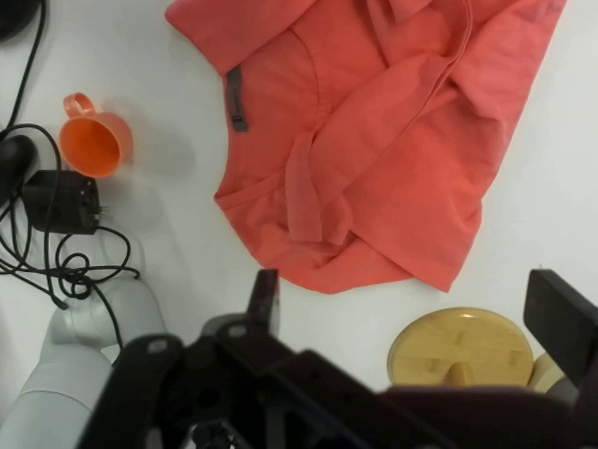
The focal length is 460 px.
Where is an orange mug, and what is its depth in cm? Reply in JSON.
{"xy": [95, 138], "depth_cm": 43.8}
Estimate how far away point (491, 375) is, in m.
0.55
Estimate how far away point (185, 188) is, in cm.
48.2
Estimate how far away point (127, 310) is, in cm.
49.6
